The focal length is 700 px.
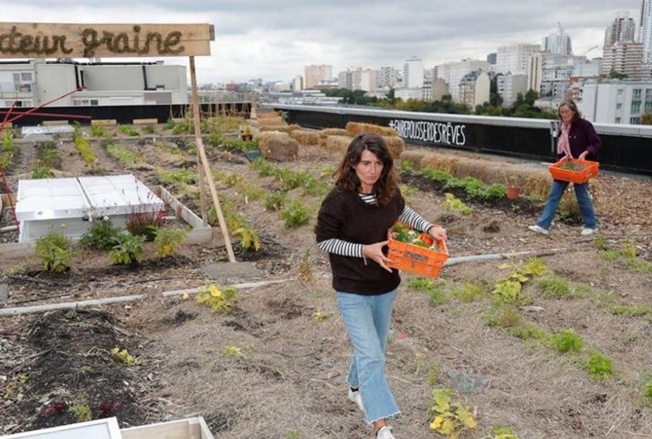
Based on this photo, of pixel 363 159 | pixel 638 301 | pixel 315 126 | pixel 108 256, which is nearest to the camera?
pixel 363 159

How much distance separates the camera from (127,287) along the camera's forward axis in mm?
6691

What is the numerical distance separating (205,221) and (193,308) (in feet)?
9.57

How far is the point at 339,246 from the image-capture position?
3421 mm

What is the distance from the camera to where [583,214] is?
8.33 metres

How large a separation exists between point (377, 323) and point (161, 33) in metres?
5.15

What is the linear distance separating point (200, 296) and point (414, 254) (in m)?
2.85

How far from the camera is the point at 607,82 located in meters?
26.2

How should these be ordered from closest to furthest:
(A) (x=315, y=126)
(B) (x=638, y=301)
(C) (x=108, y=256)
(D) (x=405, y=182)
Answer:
(B) (x=638, y=301) → (C) (x=108, y=256) → (D) (x=405, y=182) → (A) (x=315, y=126)

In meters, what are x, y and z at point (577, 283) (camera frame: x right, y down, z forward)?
(2.30, 0.59, 6.41)

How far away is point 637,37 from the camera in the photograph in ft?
109

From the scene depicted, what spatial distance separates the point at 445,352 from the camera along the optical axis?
16.5 feet

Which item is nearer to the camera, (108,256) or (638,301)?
(638,301)

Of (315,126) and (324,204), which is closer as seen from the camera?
(324,204)

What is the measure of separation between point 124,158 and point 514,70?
121 feet

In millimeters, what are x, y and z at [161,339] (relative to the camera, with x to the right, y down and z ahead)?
(-1251, 915, 5278)

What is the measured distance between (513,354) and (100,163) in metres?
13.7

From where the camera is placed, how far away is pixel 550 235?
8381 mm

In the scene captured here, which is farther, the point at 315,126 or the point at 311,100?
the point at 311,100

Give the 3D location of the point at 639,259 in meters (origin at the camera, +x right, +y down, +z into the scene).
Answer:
(3.14, 0.40, 7.04)

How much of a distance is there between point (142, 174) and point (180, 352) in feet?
32.6

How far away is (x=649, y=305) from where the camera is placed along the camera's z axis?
5818 millimetres

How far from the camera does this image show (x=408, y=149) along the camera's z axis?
57.5 ft
